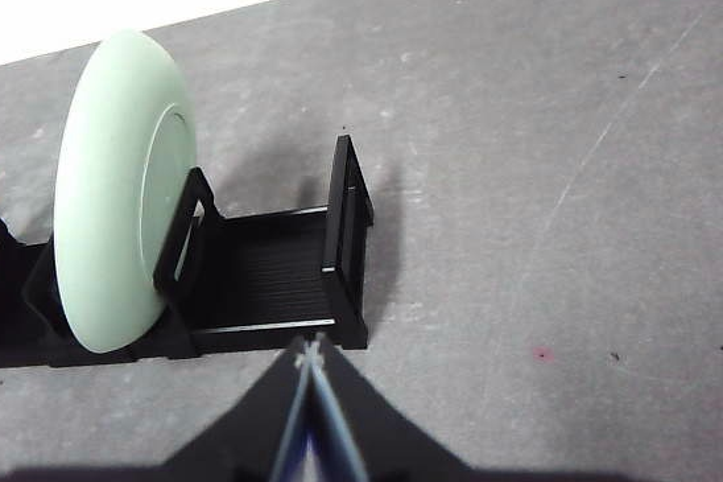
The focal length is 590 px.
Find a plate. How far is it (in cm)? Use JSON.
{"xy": [125, 160], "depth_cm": 29.8}
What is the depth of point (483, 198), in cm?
42.8
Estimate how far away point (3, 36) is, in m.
0.837
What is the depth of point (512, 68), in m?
0.518
